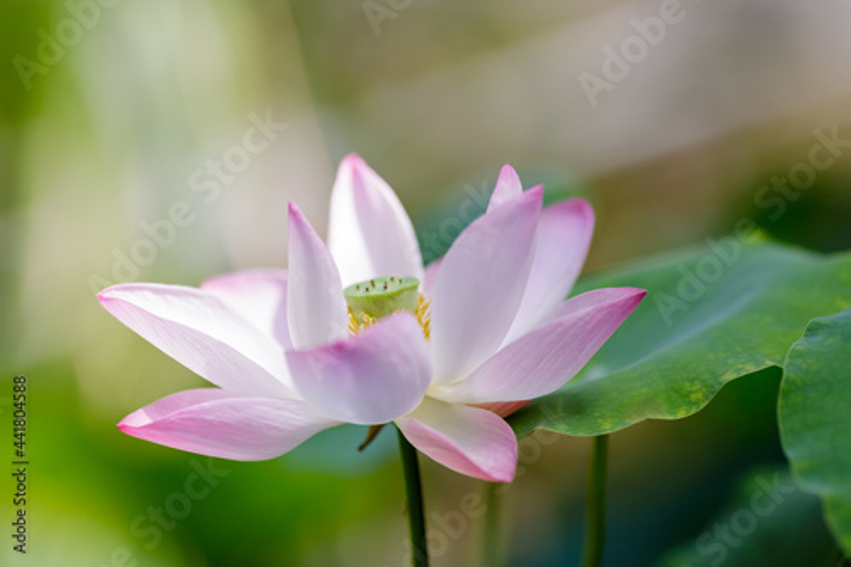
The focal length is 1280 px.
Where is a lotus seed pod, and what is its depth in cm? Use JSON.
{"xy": [383, 295], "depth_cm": 53.4}
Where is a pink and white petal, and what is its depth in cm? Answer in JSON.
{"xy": [225, 424], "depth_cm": 46.0}
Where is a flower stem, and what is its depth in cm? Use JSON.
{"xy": [414, 503], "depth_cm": 48.1}
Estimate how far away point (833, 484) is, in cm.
40.5
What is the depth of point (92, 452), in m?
0.774
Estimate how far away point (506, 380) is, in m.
0.471
